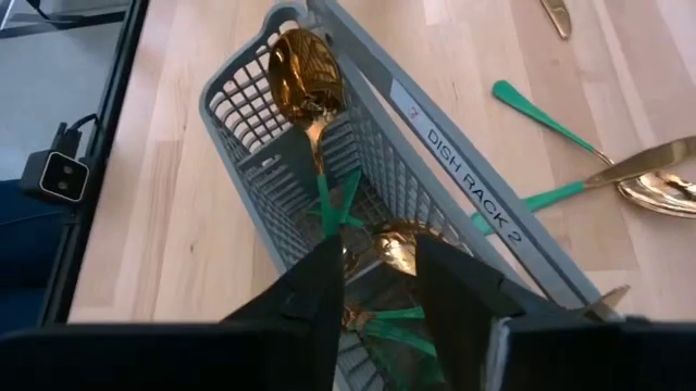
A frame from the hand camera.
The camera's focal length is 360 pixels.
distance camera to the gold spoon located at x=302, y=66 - 18 centimetres
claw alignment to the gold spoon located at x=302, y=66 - Left by 3 centimetres, up by 5 centimetres
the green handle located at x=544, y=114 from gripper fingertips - 31 centimetres
